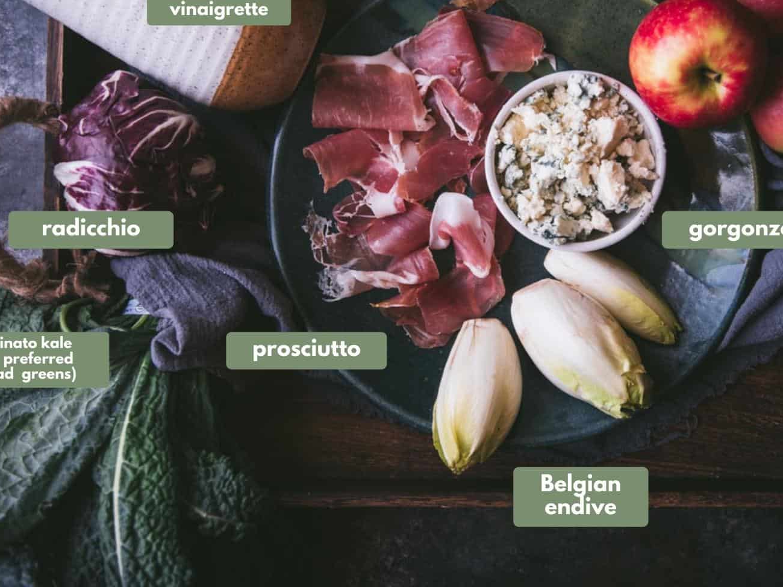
Input: How much is the width of the white ramekin (cm)? Digits only.
Output: 10.0
Input: How wide is the crumbled gorgonzola cheese, for grasping purposes (cm)? Digits only.
Output: 9.0
Input: Now find how far the white ramekin at [617, 218] is from the crumbled gorgonzola cheese at [574, 159]. (in cm) Digits only.
Output: 4.4
